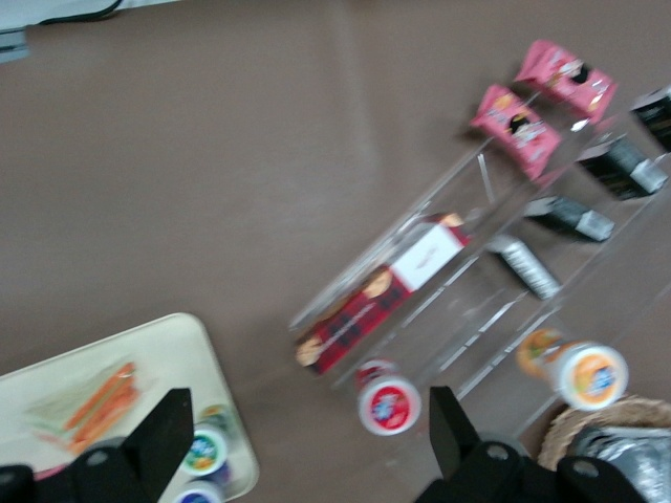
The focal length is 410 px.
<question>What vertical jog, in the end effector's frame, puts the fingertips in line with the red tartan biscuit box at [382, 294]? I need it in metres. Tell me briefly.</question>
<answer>It's 0.033 m down in the gripper's frame.</answer>
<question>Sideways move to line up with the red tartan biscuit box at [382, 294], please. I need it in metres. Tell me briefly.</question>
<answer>0.055 m right.</answer>
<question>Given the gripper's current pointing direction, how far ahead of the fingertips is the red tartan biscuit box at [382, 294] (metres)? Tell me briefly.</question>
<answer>Looks like 0.299 m.</answer>
